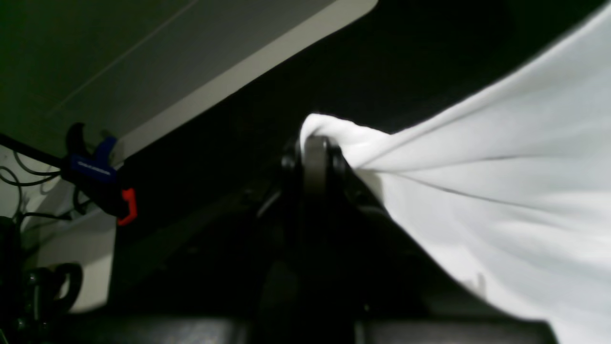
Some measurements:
**Need depth of point (357,50) from the camera.**
From the viewpoint of this photo, point (357,50) is 30.1 cm away.

**Which one is more distant from the lens: point (361,120) or point (427,236)?**
Between point (427,236) and point (361,120), the one that lies farther from the camera is point (361,120).

**distance camera point (320,32)**
Along the camera's viewing axis, point (320,32) is 34.5 cm out.

**Which one's nearer, point (129,154) or point (132,62)?**
From the camera's viewpoint, the closer of point (129,154) and point (132,62) is point (132,62).

**Depth of point (103,217) from the viewer?**
Looking through the camera, point (103,217) is about 40.4 cm away.

